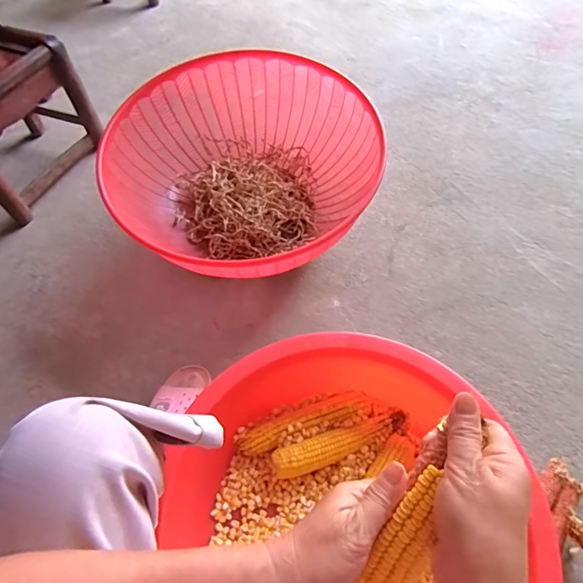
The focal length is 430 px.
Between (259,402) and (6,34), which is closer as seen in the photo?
(259,402)

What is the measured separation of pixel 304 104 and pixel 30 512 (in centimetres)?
99.6

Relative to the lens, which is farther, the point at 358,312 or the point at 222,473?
the point at 358,312

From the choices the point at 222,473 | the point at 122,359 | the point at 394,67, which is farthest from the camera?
the point at 394,67

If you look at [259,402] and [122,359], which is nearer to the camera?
[259,402]

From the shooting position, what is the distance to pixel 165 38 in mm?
1620

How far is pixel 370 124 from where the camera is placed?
92.1 centimetres

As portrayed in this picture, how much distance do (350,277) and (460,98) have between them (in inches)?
30.37

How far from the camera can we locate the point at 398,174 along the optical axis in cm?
112.9

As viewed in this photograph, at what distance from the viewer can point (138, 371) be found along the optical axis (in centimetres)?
84.8

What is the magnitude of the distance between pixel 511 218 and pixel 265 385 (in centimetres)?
71.4

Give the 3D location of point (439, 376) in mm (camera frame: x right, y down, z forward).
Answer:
(233, 134, 670)

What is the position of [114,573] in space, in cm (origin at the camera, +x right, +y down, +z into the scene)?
(-11.0, 17.6, 27.2)

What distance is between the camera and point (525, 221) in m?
1.006

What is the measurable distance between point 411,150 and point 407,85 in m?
0.334

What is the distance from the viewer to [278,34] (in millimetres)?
1581

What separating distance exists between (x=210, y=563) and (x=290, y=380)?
493 mm

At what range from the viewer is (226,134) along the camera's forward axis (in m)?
1.109

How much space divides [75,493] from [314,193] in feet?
2.821

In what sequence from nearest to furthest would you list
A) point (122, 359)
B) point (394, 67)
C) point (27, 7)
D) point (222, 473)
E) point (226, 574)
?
point (226, 574) → point (222, 473) → point (122, 359) → point (394, 67) → point (27, 7)

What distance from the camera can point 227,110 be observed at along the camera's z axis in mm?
1086

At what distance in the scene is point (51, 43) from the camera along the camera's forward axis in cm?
100.5

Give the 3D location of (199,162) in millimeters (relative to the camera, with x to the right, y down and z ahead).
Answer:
(-244, -342, 1131)
